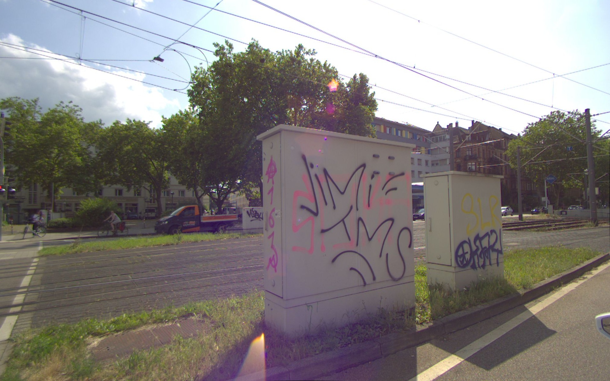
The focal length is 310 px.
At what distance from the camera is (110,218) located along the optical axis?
25.3m

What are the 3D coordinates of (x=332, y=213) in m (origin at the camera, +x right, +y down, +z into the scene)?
(0.29, 0.22, 3.52)

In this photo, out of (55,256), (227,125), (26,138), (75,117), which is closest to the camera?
(55,256)

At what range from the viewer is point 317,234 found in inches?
133

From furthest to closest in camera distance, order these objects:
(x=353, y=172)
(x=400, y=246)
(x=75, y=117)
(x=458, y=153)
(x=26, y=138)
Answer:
(x=458, y=153)
(x=75, y=117)
(x=26, y=138)
(x=400, y=246)
(x=353, y=172)

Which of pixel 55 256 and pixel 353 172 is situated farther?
pixel 55 256

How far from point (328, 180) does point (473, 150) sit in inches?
3089

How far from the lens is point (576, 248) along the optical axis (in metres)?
8.59

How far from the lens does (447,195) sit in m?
4.79

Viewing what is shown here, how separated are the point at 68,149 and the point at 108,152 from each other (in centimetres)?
596

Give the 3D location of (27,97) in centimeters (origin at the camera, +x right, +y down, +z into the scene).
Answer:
(-4189, -1366, 4684)

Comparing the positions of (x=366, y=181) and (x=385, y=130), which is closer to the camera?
(x=366, y=181)

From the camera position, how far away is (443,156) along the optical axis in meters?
73.9

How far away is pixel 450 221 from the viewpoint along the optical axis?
477cm

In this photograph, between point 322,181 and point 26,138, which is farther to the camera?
point 26,138

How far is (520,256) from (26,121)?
6143 centimetres

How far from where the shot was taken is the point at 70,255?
964 centimetres

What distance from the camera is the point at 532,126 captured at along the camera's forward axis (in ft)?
230

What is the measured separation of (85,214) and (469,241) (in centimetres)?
2753

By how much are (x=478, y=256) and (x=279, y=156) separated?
394cm

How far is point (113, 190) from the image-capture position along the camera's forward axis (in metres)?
70.8

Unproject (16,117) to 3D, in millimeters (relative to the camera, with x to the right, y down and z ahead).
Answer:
(-44430, -11017, 47838)

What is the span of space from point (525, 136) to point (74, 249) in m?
80.2
